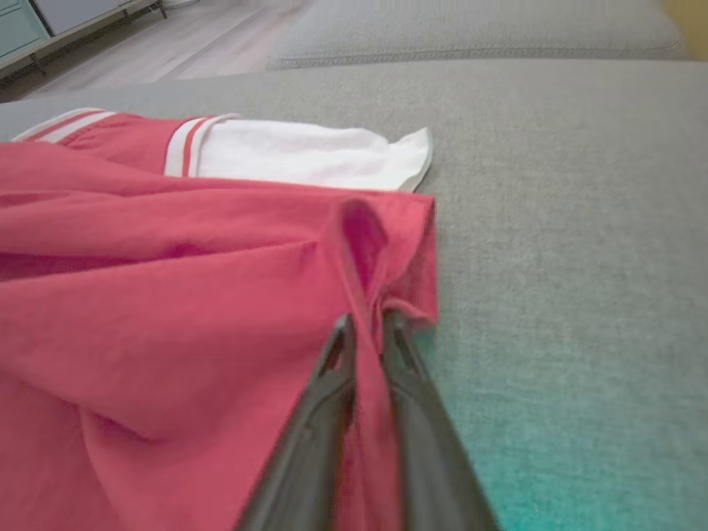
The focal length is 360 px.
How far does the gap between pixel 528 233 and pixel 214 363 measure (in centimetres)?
12.1

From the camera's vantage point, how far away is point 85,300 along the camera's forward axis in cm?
11.2

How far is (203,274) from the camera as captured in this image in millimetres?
117

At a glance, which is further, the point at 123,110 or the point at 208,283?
the point at 123,110

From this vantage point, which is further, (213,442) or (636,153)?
(636,153)

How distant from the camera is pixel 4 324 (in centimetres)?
10.8

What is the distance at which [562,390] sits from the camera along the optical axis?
9.9 centimetres

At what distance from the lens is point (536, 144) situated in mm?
181

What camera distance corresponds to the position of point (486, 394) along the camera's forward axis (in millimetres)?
102

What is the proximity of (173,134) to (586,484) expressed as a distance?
221 millimetres

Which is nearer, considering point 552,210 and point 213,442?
point 213,442

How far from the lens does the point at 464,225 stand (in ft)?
0.480

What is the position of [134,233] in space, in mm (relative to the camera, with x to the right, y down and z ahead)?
(-78, -11, 132)

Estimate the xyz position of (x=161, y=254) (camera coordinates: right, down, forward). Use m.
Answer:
(-0.068, -0.004, 0.131)

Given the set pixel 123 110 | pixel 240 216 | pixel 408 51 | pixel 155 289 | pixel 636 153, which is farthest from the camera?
pixel 408 51

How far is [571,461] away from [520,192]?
10.8cm

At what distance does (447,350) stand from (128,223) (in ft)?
0.396

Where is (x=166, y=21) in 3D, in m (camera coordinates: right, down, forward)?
(-1.229, -1.602, 2.489)

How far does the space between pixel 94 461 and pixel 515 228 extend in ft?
0.525

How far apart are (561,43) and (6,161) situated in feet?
1.644

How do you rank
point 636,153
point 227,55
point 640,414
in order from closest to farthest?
point 640,414 → point 636,153 → point 227,55

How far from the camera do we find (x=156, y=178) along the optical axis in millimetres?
162

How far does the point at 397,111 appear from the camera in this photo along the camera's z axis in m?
0.223
